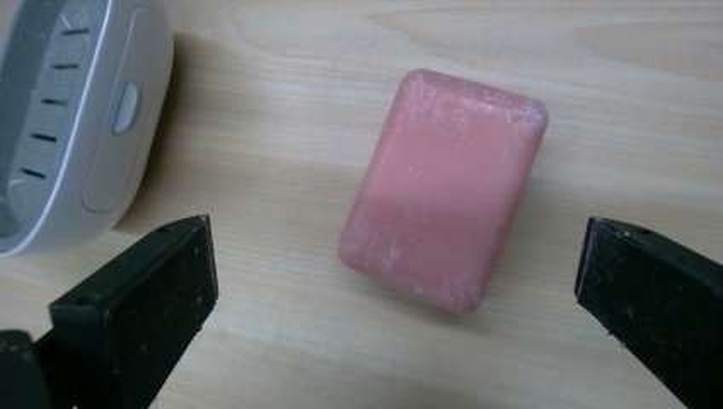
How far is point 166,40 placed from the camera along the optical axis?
156mm

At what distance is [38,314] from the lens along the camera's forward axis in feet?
0.62

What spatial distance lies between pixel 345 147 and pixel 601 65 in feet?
0.35

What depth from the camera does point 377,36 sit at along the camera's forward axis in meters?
0.17

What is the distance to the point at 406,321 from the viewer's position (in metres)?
0.15

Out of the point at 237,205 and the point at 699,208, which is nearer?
the point at 699,208

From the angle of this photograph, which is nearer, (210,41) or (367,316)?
(367,316)

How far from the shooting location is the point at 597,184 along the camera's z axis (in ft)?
0.46

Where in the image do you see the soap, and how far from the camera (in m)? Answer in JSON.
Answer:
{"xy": [444, 186], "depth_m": 0.122}

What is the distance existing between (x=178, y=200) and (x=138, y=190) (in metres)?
0.02

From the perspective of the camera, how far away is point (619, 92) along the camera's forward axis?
14.0 cm

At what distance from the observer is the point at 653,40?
0.458 ft

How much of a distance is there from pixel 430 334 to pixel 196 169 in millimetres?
131

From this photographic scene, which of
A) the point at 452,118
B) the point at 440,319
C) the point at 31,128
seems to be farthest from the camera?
the point at 31,128

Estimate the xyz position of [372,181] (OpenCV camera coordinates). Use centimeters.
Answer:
(0.4, -0.8, 12.8)

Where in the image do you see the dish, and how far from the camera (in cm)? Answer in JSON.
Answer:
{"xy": [69, 120], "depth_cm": 12.9}

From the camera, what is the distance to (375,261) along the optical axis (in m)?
0.12

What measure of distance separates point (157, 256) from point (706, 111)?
180 millimetres

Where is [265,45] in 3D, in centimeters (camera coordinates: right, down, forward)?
(-4.6, -7.7, 17.8)
